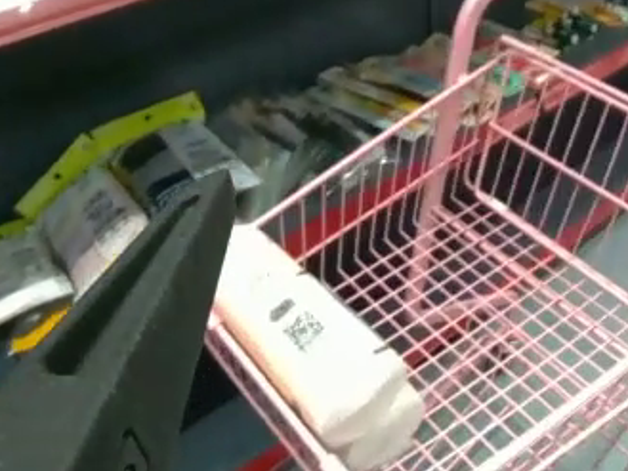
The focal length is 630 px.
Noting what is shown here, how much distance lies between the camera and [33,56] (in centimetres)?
85.9

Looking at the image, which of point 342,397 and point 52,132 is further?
point 52,132

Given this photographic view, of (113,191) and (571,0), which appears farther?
(571,0)

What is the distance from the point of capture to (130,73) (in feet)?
3.07

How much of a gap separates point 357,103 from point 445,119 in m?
0.34

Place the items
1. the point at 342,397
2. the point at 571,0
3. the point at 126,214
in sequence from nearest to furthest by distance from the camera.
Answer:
the point at 342,397
the point at 126,214
the point at 571,0

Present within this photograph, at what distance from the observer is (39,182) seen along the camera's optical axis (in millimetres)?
936

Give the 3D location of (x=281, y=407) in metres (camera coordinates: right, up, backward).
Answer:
(-0.023, -0.125, -0.477)

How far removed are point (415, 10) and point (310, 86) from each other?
0.25 m

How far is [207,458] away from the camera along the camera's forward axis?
1.13 meters

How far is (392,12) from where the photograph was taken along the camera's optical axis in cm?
113.1

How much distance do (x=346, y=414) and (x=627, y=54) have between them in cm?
102.6

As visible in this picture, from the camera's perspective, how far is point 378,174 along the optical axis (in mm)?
952

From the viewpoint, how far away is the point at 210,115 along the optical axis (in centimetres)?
103.0

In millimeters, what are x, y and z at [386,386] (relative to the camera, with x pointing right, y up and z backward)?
(51, -106, -448)

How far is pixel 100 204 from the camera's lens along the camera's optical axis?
885mm

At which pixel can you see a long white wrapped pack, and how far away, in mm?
[314, 351], 459 mm

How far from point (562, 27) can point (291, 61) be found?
0.55 m
